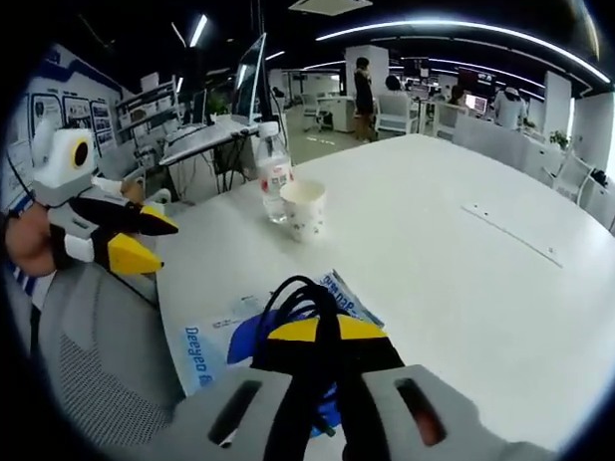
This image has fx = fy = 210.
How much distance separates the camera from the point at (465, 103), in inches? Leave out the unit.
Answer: 72.6
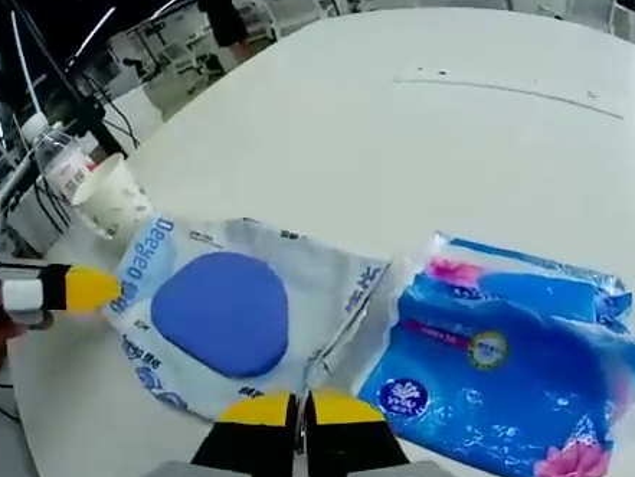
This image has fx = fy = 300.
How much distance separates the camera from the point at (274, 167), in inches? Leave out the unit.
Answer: 10.9
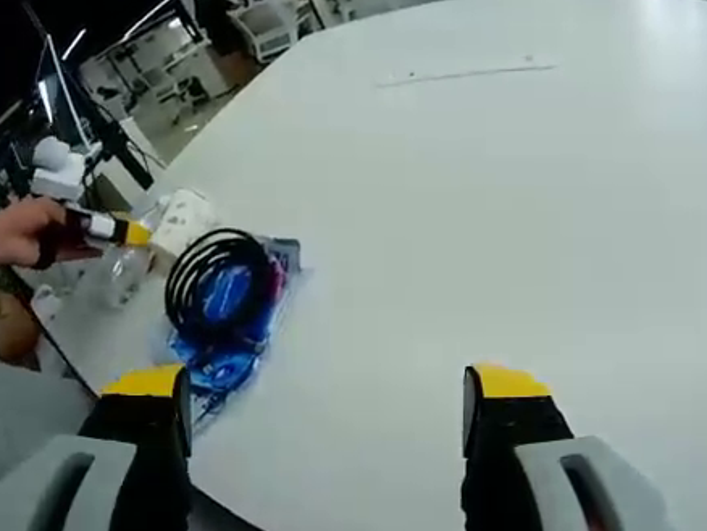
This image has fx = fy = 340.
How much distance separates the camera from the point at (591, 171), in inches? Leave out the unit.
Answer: 9.8
